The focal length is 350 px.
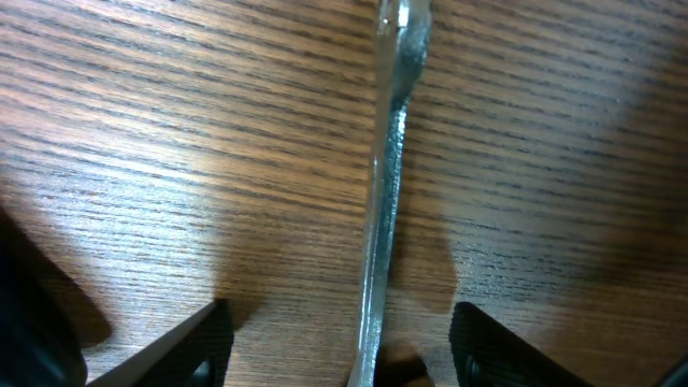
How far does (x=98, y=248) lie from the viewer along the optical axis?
0.086m

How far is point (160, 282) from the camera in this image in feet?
0.302

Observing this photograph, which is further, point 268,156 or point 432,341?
point 432,341

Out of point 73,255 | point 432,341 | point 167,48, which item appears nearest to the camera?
point 167,48

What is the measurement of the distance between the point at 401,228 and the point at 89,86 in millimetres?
74

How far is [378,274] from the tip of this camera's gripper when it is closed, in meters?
0.016

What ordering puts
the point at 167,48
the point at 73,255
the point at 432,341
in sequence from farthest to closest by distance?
the point at 432,341 → the point at 73,255 → the point at 167,48

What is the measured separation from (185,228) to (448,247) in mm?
67

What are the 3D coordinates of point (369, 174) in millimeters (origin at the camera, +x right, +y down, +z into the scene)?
(6, -5, 81)

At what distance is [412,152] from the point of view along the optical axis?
79 millimetres

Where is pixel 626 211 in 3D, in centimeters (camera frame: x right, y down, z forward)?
(7.3, 0.4, 9.0)

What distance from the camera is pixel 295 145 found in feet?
0.252

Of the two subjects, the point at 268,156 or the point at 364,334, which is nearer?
the point at 268,156

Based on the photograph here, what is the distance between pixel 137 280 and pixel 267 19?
0.073 metres

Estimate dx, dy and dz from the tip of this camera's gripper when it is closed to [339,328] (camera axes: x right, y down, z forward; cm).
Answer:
(-0.1, 0.6, 0.8)

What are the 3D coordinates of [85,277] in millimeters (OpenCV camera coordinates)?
(-68, 22, 90)

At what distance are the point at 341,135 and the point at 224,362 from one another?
6.6 cm

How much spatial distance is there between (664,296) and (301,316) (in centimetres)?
11.0

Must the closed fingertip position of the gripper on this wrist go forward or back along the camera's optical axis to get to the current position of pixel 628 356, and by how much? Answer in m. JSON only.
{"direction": "forward", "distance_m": 0.022}

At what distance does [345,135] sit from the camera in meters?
0.076

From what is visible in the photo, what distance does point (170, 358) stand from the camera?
0.064 meters

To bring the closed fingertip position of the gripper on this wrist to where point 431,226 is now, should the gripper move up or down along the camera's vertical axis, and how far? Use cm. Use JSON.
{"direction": "up", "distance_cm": 2.6}

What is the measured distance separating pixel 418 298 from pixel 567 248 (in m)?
0.043

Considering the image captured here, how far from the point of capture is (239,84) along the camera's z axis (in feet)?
0.231

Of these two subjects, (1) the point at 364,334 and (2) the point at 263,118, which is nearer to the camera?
(2) the point at 263,118

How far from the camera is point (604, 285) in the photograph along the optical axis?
10.2cm

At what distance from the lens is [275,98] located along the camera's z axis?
0.236 ft
